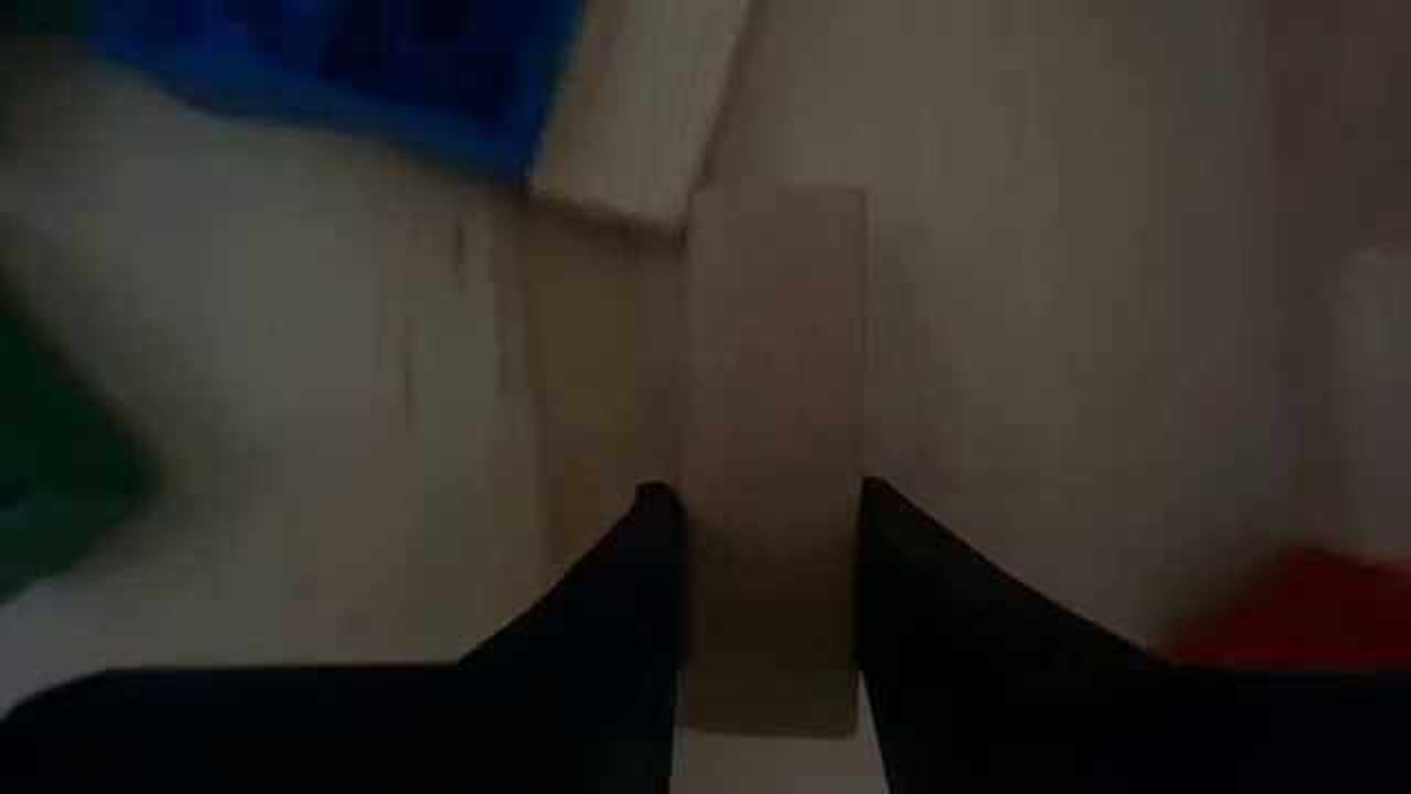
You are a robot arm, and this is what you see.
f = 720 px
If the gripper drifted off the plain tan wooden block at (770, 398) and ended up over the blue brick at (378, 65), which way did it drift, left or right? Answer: left
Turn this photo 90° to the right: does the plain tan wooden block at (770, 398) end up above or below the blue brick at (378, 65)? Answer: below
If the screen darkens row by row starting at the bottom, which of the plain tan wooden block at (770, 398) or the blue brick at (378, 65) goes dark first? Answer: the plain tan wooden block
